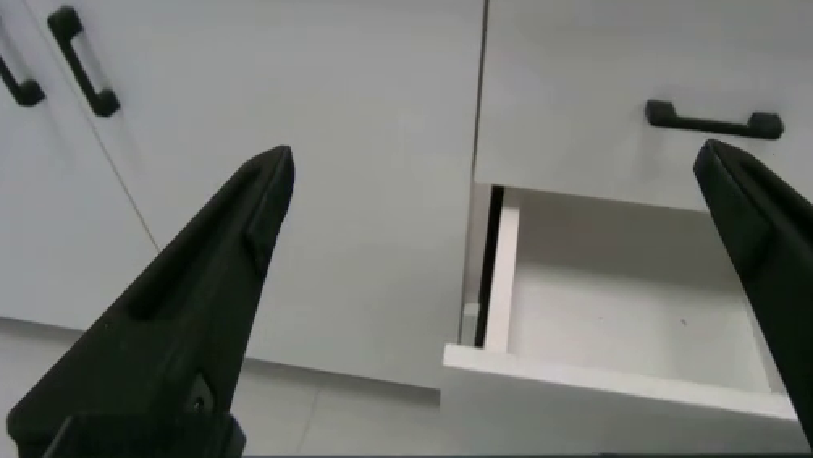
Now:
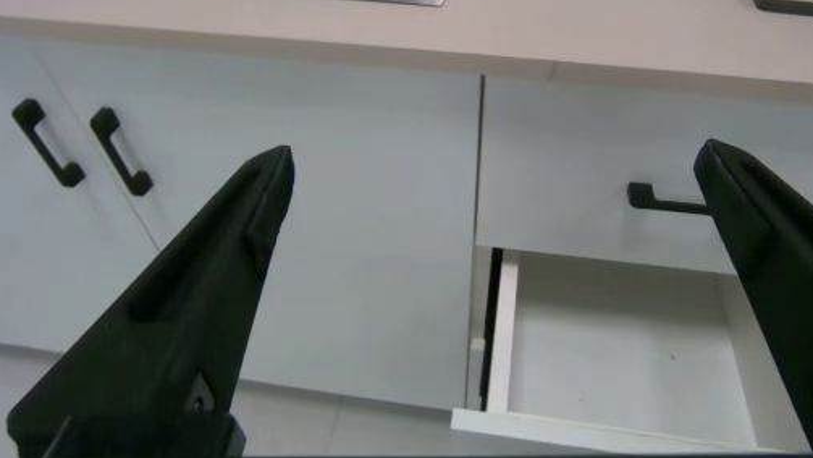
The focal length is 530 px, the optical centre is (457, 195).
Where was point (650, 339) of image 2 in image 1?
[659, 303]
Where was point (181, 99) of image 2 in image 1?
out of view
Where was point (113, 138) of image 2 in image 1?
[75, 46]
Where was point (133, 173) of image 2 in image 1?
[98, 92]
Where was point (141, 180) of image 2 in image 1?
[106, 100]
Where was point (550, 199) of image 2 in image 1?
[559, 122]
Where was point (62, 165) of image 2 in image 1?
[19, 82]
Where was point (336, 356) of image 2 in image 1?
[318, 321]
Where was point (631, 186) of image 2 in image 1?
[649, 104]
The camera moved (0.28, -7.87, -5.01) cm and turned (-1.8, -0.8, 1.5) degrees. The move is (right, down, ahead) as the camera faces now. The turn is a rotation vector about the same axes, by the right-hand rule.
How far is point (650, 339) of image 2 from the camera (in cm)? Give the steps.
Match in image 1: (659, 303)
Lens distortion: small
Without the rotation = (659, 303) rotated by (1.8, 0.8, -1.5) degrees = (669, 281)
Shift in y = 281 − 339 = -58 px
Pixels from centre = 281 − 195 = 86 px
Depth = (focal length × move down − pixels from centre × move ahead) ÷ shift = (530 × (-7.87) − 86 × (-5.01)) ÷ (-58) = (-4171.1 − (-430.86)) ÷ (-58) = -3740.24 ÷ (-58) = 64.5 cm
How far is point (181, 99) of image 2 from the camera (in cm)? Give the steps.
Match in image 1: out of view, so can't triangulate
Estimated depth ≈ 44.8 cm
